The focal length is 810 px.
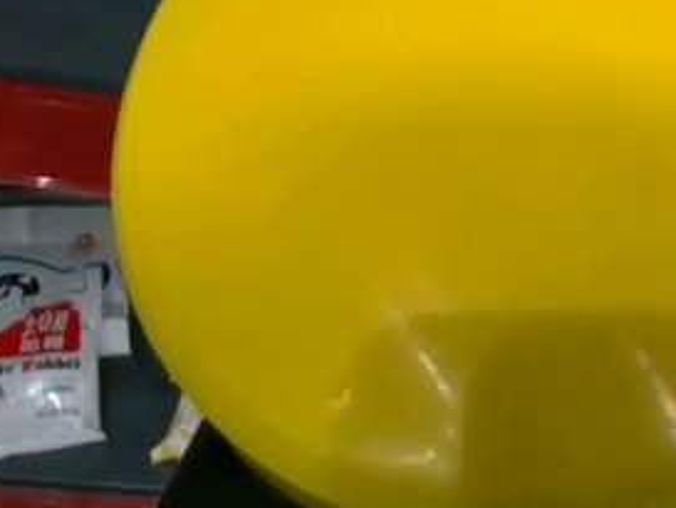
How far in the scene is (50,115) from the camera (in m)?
0.322

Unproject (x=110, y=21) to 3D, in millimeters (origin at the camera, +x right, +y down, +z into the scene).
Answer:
(-94, -96, 347)

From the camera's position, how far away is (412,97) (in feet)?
0.250

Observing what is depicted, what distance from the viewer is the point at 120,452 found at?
0.673 m

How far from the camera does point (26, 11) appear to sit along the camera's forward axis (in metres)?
0.347

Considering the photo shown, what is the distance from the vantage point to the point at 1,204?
0.751 meters

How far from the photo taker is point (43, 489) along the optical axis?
65.7 centimetres

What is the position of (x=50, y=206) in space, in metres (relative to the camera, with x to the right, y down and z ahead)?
(-0.253, -0.041, 0.747)

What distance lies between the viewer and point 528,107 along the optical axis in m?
0.075

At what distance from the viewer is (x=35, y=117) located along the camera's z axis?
322 millimetres

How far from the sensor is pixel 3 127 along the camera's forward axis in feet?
1.059
